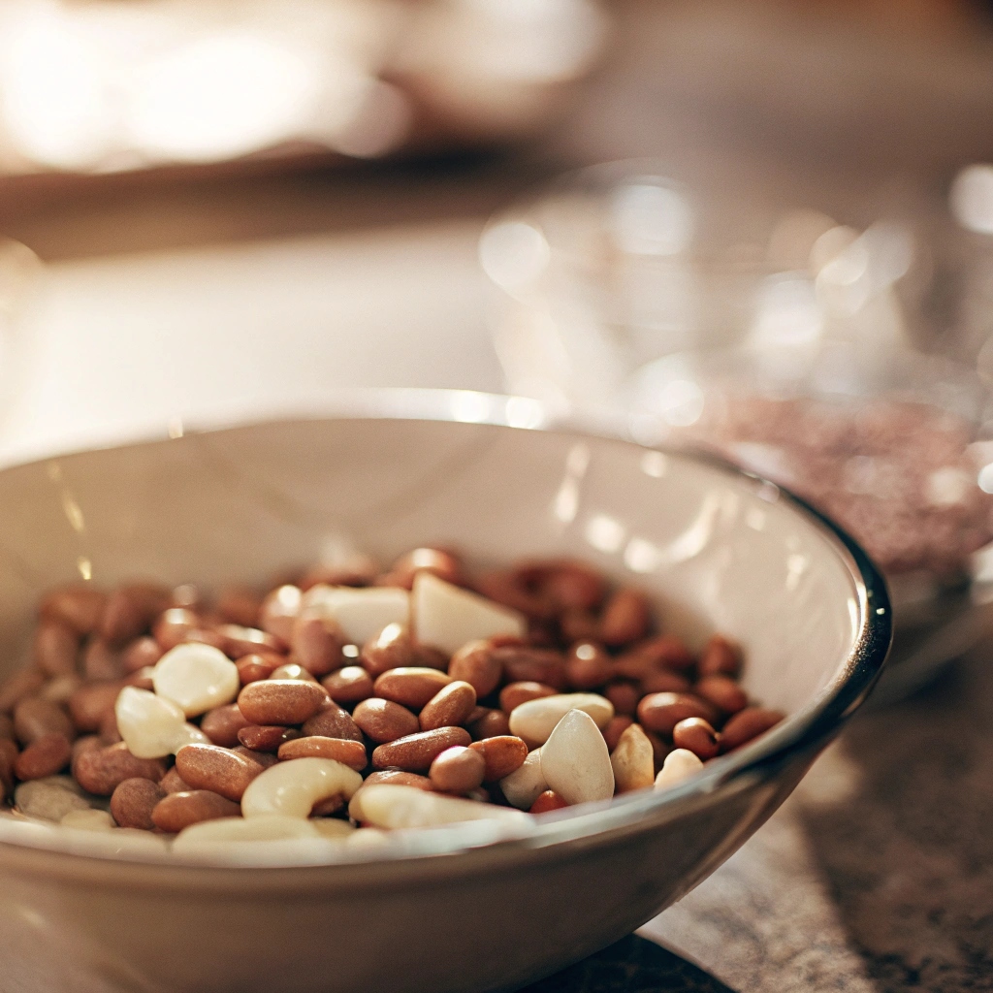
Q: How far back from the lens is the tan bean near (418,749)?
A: 23.3 centimeters
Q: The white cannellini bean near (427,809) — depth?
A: 21.3 centimeters
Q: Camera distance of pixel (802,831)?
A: 28.4 centimeters
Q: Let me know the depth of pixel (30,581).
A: 28.5 centimeters
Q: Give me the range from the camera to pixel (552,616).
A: 29.3 centimeters
